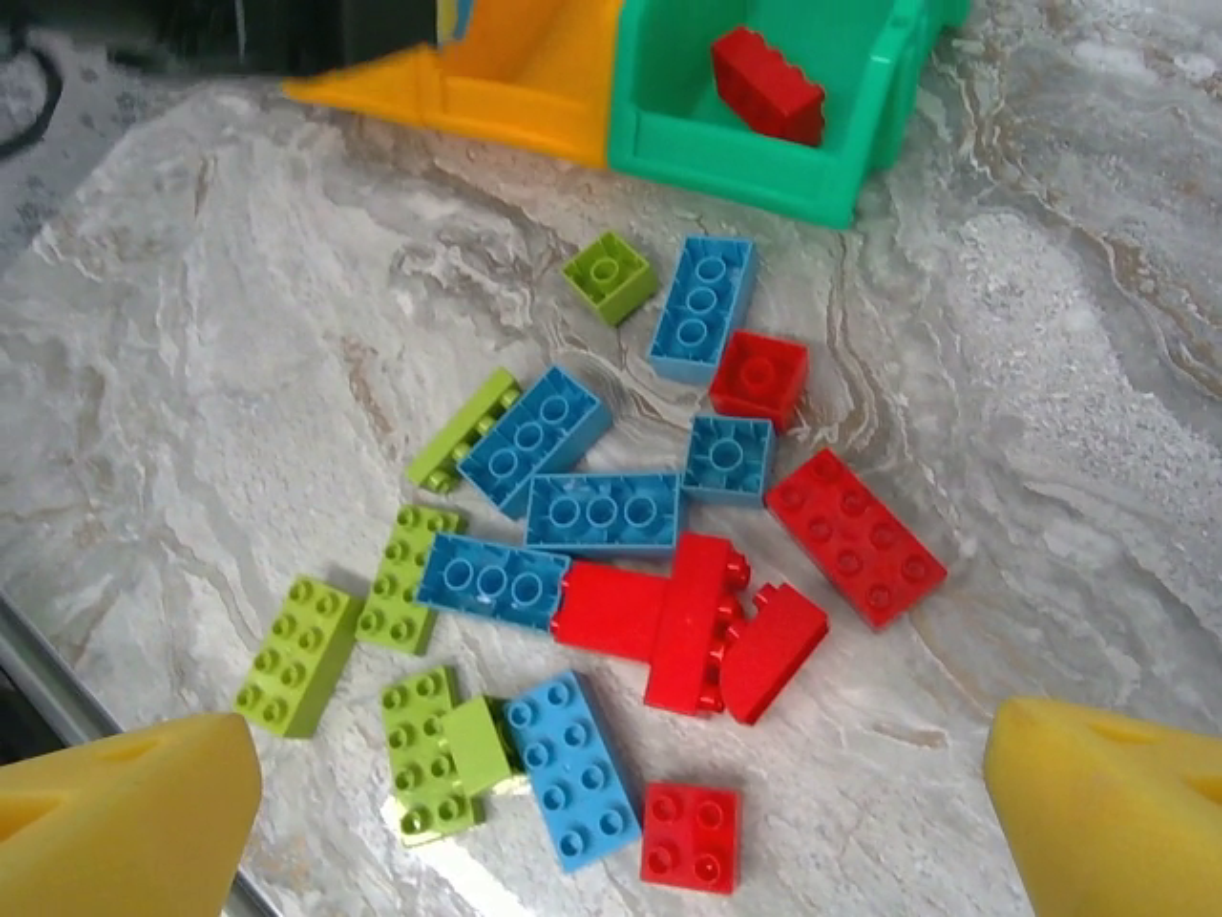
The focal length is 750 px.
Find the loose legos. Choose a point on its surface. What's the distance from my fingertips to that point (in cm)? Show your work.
Where the fingertips would meet: pixel (622, 741), depth ~ 9.3 cm
Loose legos: pixel (604, 512), depth ~ 30.8 cm
Forward = object depth - fingertip depth = 30.8 - 9.3 = 21.5 cm
Right of the fingertips ~ -0.5 cm
Down from the fingertips ~ -1.3 cm
Straight-line distance = sqrt(forward**2 + right**2 + down**2) = sqrt(21.5**2 + (-0.5)**2 + (-1.3)**2) = 21.5 cm
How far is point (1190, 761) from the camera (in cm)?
7.2
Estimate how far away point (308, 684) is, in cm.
31.6
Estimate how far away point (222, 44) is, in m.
0.185
